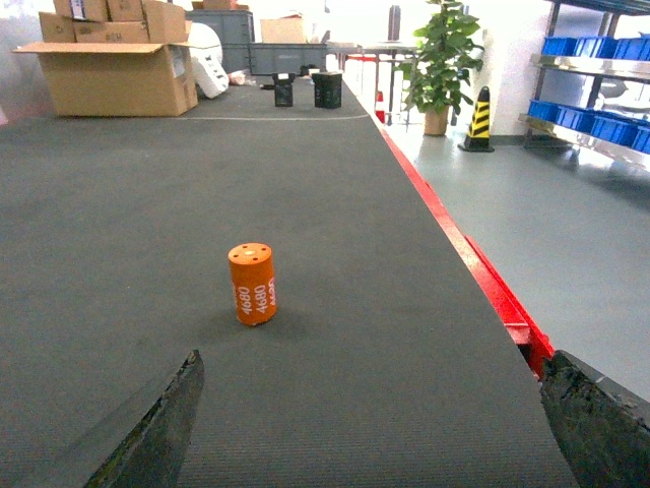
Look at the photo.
Can you tell how far the spot at (307, 321) is from the camera in cm? A rough figure will do.

44

Identify the one closer to the camera: the spot at (137, 446) or the spot at (385, 393).

spot at (137, 446)

The spot at (55, 186) or the spot at (101, 463): which one is nearer the camera?

spot at (101, 463)

I'm checking: the spot at (170, 354) further than 30 cm from the camera? Write 1 for yes and 0 for no.

1

Can you tell how far the spot at (449, 418) is from the camera in cm? A rough figure will do.

34

